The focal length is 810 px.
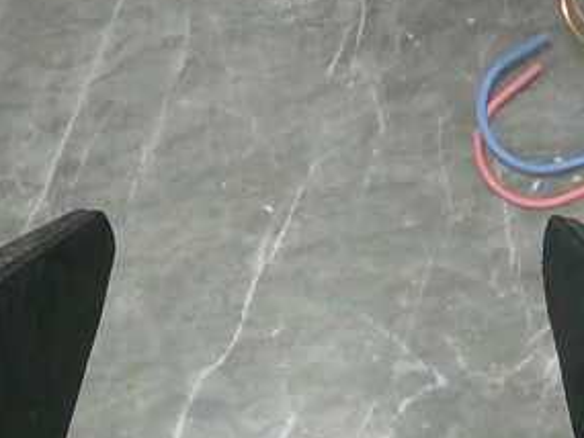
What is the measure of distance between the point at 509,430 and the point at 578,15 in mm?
181

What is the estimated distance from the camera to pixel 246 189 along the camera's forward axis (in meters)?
0.356

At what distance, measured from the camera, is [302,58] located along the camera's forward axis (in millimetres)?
348

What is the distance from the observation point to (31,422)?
0.124m

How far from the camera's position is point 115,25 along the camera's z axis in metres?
0.359

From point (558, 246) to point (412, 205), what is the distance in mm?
200

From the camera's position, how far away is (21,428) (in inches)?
4.71

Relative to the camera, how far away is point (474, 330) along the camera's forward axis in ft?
1.135

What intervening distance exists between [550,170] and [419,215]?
59mm

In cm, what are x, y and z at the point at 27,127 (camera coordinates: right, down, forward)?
(-11.8, -4.2, 36.8)

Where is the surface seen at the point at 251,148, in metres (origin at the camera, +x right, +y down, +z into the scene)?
(-0.017, -0.032, 0.354)

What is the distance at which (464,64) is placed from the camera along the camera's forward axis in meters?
0.338

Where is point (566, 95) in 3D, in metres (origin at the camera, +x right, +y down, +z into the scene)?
(0.118, -0.053, 0.333)

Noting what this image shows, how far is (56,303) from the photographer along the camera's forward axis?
0.429ft

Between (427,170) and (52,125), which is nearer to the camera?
(427,170)

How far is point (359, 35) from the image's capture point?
344mm

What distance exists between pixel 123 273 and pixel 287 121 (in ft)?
0.325

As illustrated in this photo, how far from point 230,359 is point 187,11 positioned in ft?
0.508
